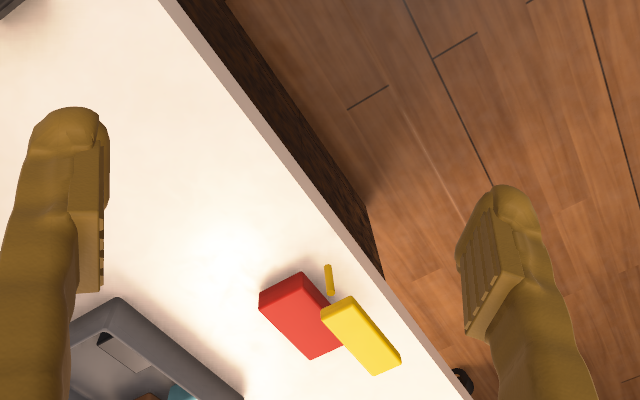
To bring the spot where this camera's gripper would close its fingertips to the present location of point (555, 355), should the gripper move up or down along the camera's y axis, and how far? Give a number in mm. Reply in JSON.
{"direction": "down", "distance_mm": 32}

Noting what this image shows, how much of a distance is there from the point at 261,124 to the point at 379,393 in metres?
0.39

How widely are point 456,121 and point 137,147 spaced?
43.88 inches

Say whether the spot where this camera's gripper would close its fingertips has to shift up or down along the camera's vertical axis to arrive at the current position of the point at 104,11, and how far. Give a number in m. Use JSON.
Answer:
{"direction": "up", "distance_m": 0.133}

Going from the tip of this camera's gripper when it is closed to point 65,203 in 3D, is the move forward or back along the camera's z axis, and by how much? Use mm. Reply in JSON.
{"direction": "back", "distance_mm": 44}

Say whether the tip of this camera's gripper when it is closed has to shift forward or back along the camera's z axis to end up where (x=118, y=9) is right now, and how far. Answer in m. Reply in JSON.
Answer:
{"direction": "forward", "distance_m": 0.204}

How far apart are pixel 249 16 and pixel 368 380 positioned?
91.4 centimetres

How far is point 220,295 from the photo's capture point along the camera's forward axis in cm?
49.8

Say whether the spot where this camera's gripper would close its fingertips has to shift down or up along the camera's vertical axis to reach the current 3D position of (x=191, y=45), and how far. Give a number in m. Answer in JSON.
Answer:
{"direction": "up", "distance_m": 0.114}

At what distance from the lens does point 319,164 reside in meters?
1.19

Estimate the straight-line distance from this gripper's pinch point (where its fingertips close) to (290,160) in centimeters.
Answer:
31.2

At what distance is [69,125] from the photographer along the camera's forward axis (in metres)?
0.11

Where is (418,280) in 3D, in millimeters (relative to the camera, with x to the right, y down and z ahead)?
(350, 286, 1685)

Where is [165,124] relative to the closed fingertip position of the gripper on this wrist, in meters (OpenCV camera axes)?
(-0.121, -0.060, 0.254)

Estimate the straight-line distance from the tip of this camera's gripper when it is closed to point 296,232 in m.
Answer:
0.33

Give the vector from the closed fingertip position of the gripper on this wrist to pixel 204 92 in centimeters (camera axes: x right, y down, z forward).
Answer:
(-8.6, -8.3, 24.2)

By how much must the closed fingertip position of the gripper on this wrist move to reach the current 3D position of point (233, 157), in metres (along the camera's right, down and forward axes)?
(-0.069, -0.034, 0.275)

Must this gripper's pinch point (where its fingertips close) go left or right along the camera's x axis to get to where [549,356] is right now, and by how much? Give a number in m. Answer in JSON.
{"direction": "right", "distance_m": 0.049}

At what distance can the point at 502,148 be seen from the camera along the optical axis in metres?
1.41

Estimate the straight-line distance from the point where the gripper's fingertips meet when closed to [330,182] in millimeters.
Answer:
1065
